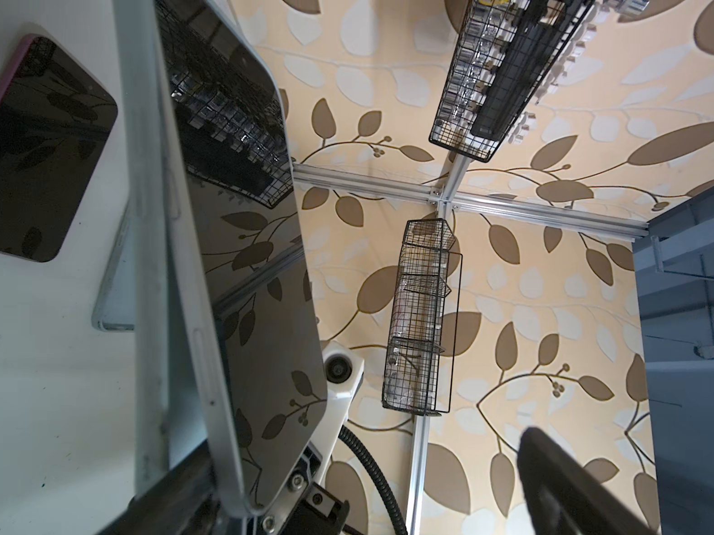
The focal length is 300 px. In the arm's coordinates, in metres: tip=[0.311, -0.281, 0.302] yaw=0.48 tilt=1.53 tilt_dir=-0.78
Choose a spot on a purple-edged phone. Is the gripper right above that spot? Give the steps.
Purple-edged phone: pixel (25, 163)
Where the gripper would land: left of the image
Error right in the image ≈ 0.068 m
Error up in the image ≈ -0.146 m
Image right, in the arm's axes = (cos(yaw), sin(yaw)) = (cos(0.48), sin(0.48)) = (0.887, 0.462)
Image up, in the arm's axes = (-sin(yaw), cos(yaw)) = (-0.462, 0.887)
Move = error right × image right + error up × image up = 0.068 × (0.887, 0.462) + (-0.146) × (-0.462, 0.887) = (0.128, -0.098) m
Target = tip + move = (0.311, -0.281) + (0.128, -0.098) = (0.439, -0.379) m
Length of the move = √(0.128² + (-0.098)²) = 0.161 m
Lined up (within 0.02 m)? 0.161 ≥ 0.02, so no
